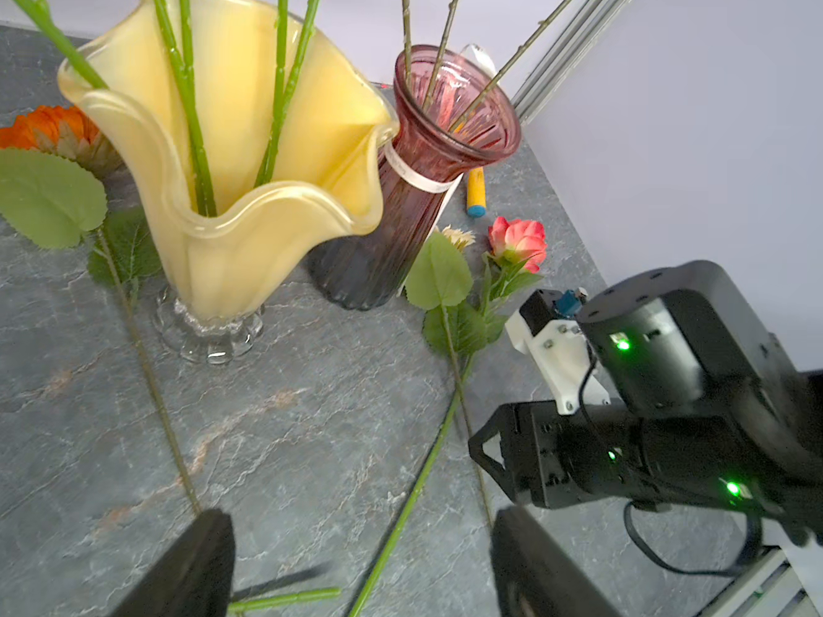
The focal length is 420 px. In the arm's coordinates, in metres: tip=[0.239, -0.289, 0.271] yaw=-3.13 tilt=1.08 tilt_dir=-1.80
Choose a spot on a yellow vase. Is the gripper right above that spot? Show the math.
Yellow vase: at (333, 111)
Where the gripper would land: (211, 559)
Offset right in the picture ≈ 0.005 m
Offset up in the picture ≈ 0.196 m
Picture right, in the arm's axes = (cos(yaw), sin(yaw)) = (cos(-3.13), sin(-3.13)) = (-1.000, -0.012)
Picture up, in the arm's axes = (-sin(yaw), cos(yaw)) = (0.012, -1.000)
Move = offset right × picture right + offset up × picture up = 0.005 × (-1.000, -0.012) + 0.196 × (0.012, -1.000) = (-0.003, -0.196) m
Goal = tip + move = (0.239, -0.289) + (-0.003, -0.196) = (0.236, -0.485) m
Distance to move = √((-0.003)² + (-0.196)²) = 0.196 m
Lined up (within 0.02 m)? 0.196 ≥ 0.02, so no
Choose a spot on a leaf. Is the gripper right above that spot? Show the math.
Leaf: at (48, 196)
Where the gripper would land: (211, 559)
Offset right in the picture ≈ -0.168 m
Offset up in the picture ≈ 0.229 m
Picture right, in the arm's axes = (cos(yaw), sin(yaw)) = (cos(-3.13), sin(-3.13)) = (-1.000, -0.012)
Picture up, in the arm's axes = (-sin(yaw), cos(yaw)) = (0.012, -1.000)
Move = offset right × picture right + offset up × picture up = -0.168 × (-1.000, -0.012) + 0.229 × (0.012, -1.000) = (0.171, -0.227) m
Goal = tip + move = (0.239, -0.289) + (0.171, -0.227) = (0.410, -0.516) m
Distance to move = √(0.171² + (-0.227)²) = 0.284 m
Lined up (within 0.02 m)? 0.284 ≥ 0.02, so no
